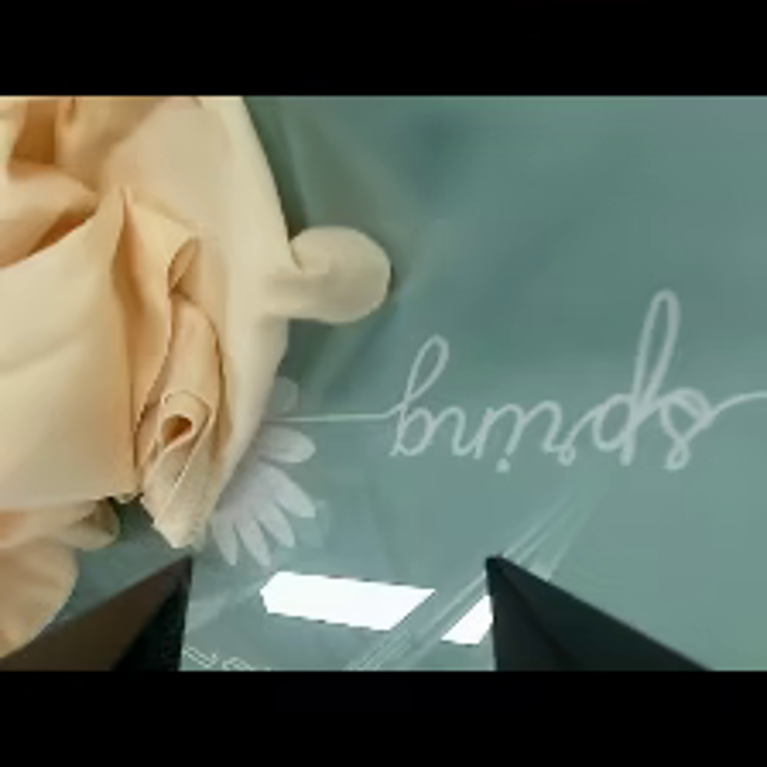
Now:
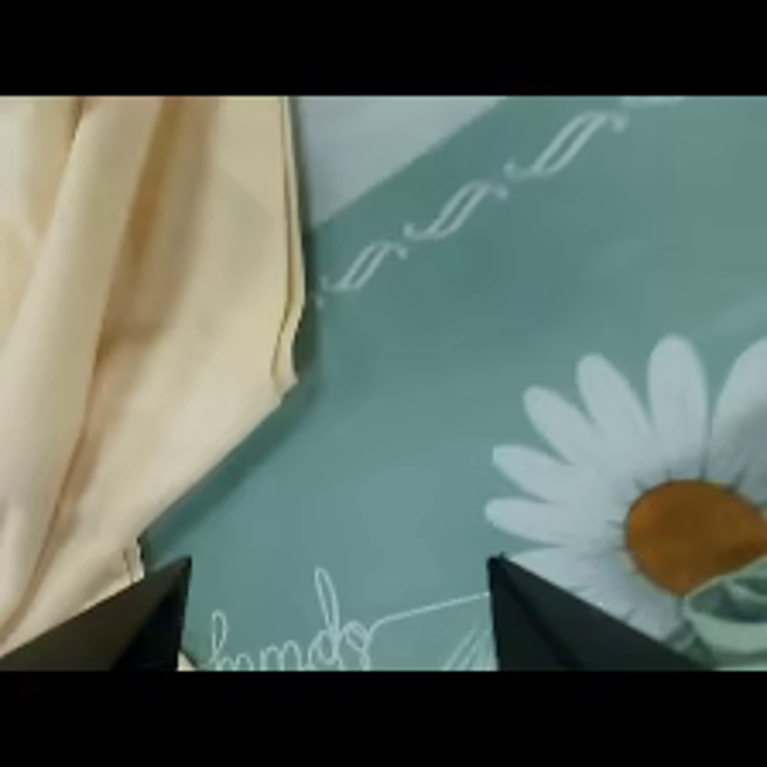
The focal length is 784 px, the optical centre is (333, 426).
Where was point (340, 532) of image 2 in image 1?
out of view
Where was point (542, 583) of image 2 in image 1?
on the gripper
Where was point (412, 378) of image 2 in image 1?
out of view
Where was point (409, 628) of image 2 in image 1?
out of view
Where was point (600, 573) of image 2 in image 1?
out of view
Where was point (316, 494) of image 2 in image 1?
out of view
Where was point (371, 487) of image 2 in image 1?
out of view
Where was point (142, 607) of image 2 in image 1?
on the gripper
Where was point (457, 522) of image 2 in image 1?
out of view
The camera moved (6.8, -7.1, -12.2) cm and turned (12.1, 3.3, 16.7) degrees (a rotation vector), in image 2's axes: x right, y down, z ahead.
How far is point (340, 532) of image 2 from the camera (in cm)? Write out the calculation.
Match in image 1: out of view, so can't triangulate
Estimated depth ≈ 29.9 cm
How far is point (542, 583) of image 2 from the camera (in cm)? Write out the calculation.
Match in image 1: it moves with the camera, so can't triangulate
Estimated depth ≈ 17.6 cm
